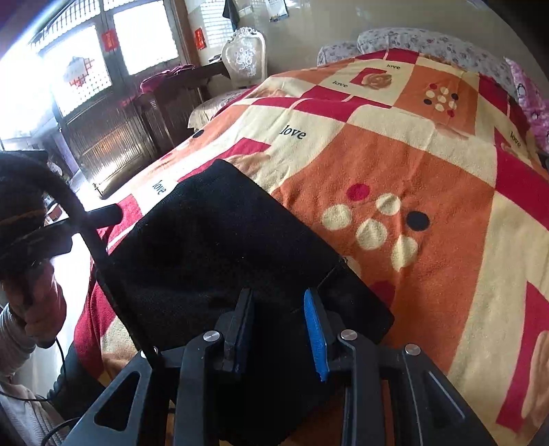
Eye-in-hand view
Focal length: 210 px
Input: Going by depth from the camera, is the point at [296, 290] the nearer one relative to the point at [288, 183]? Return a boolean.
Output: true
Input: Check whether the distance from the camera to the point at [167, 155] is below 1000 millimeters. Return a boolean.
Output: true
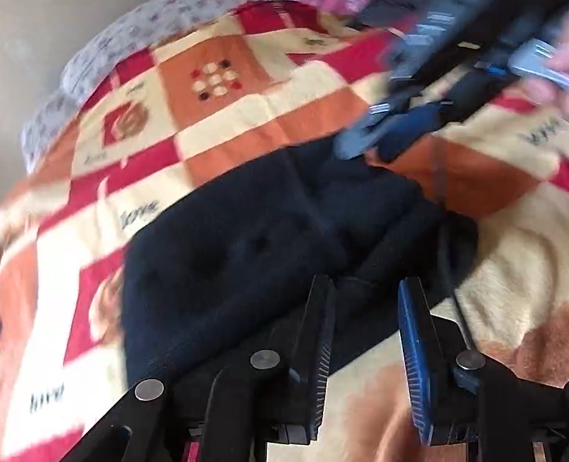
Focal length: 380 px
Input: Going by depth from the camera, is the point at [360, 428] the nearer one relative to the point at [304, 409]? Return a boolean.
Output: false
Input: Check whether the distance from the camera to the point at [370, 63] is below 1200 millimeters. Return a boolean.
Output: true
